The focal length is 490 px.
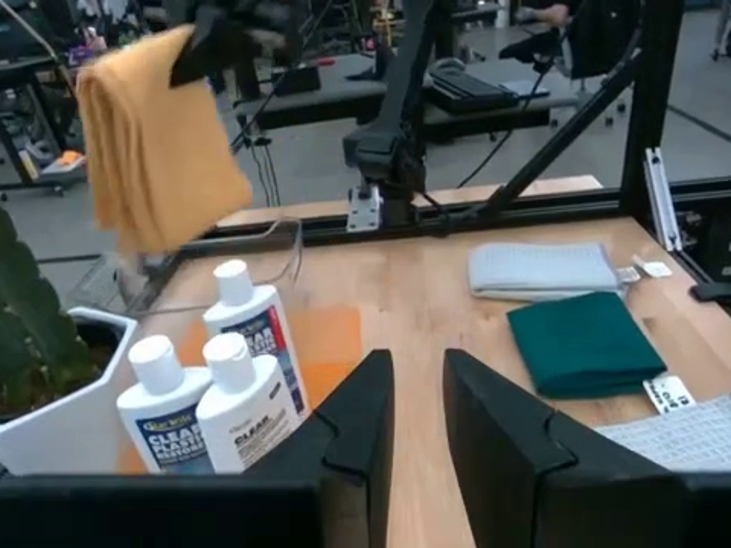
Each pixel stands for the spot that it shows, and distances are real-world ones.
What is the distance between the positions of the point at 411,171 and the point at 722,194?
0.46m

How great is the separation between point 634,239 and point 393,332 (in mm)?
376

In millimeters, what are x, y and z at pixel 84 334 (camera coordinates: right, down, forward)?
(-247, 53, 431)

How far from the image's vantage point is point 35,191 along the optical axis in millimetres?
4010

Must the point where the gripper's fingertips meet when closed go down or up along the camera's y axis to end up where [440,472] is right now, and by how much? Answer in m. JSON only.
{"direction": "down", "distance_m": 0.147}

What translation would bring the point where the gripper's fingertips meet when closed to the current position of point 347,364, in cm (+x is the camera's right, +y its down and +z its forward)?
(-2.9, 7.9, 42.7)

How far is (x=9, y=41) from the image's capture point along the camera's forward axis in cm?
366.2

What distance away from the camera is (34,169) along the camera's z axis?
13.011ft

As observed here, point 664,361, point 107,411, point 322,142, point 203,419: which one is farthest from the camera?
point 322,142

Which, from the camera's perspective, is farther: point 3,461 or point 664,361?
point 664,361

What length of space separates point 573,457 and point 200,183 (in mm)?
472

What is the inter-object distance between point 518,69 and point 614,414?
3.682ft

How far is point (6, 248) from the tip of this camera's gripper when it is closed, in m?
0.33

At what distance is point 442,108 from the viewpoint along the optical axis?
1141 mm

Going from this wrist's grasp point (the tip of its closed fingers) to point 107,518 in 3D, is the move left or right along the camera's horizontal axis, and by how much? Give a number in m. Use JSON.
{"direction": "left", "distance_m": 0.029}

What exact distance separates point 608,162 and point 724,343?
2665 mm

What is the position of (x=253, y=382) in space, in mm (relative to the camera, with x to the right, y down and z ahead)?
(-71, 69, 312)

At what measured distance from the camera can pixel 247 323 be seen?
0.39 m

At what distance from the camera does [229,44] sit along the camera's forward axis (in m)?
0.45

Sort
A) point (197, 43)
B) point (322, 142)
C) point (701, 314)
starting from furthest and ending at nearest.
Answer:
1. point (322, 142)
2. point (701, 314)
3. point (197, 43)

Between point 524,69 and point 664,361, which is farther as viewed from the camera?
point 524,69

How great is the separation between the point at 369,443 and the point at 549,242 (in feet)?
2.28

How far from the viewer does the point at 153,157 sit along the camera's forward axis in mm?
424

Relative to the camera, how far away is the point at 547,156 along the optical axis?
0.71m

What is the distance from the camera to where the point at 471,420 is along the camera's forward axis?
0.270 ft

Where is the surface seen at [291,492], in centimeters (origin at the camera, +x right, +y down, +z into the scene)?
(-0.5, 1.5, 3.4)
